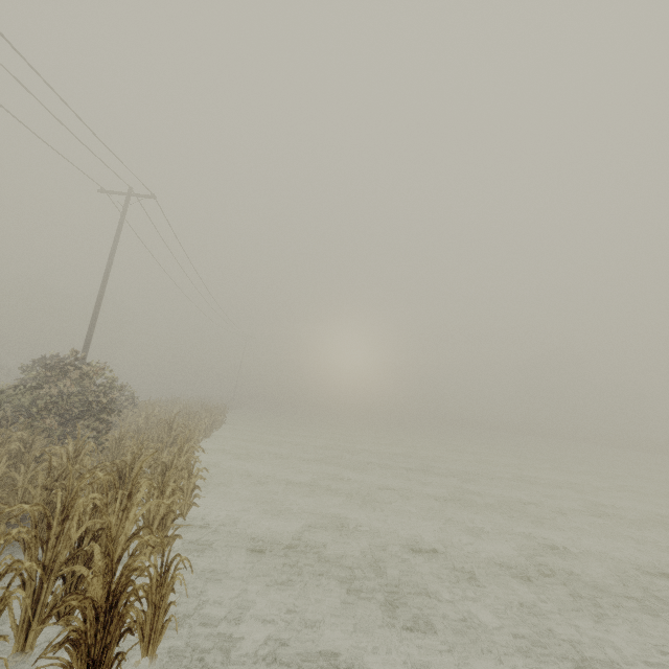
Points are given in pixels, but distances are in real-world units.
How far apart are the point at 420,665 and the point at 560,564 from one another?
5274mm

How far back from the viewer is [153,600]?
3803 millimetres

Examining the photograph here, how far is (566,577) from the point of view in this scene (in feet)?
22.5

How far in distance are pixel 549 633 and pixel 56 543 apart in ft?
22.3

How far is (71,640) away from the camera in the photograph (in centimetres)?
307

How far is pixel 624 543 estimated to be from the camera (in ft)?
30.4

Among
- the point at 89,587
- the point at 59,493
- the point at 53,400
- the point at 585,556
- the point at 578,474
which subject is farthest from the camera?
the point at 578,474

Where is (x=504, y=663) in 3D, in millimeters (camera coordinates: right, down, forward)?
(2184, 4227, 4301)

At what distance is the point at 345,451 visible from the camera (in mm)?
21156

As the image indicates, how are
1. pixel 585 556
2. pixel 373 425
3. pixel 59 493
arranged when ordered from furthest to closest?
pixel 373 425 > pixel 585 556 > pixel 59 493

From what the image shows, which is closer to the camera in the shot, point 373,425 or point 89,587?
point 89,587

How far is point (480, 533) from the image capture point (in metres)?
8.89

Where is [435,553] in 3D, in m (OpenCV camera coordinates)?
(2.23, 4.84, 7.39)

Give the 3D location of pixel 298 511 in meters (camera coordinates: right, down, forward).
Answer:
(-0.99, 4.89, 9.23)

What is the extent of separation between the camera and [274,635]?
4.39m

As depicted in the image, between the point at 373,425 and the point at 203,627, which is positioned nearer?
the point at 203,627

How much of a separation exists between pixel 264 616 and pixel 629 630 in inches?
224

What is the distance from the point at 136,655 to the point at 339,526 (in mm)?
5317

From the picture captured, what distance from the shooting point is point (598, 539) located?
9.30m

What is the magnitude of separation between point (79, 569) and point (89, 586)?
0.22m

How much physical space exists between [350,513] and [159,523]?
17.7ft

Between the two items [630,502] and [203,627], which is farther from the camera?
[630,502]
